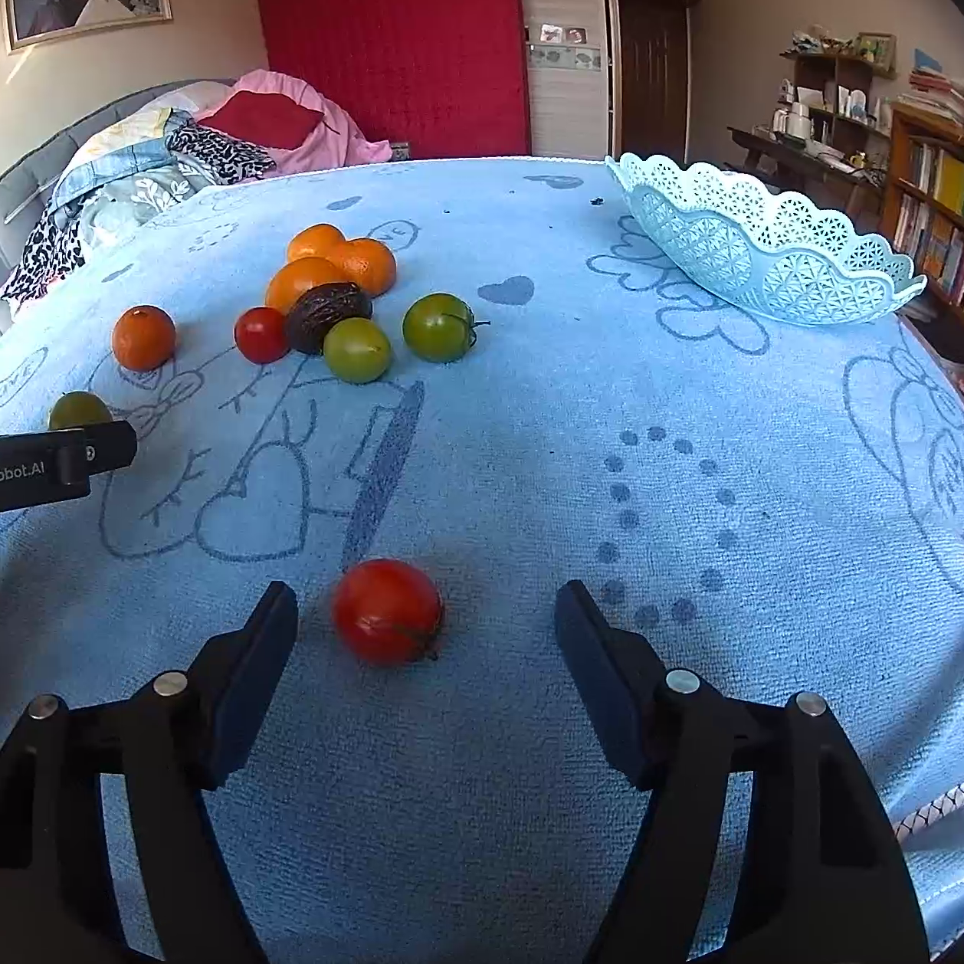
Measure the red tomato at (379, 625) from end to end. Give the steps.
Physical size ≈ 2.6 cm
Opposite edges: (363, 660), (408, 564)
Size in the image = √((408 - 363)² + (660 - 564)²) = 106 px
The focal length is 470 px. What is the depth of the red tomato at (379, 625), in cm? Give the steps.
Depth = focal length · physical size / size in the image = 470 · 2.6 / 106 = 11.5 cm
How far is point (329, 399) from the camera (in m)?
0.193
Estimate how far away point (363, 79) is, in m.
2.307
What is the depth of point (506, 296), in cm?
23.8
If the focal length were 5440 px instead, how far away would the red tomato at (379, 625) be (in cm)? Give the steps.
Depth = focal length · physical size / size in the image = 5440 · 2.6 / 106 = 133.4 cm
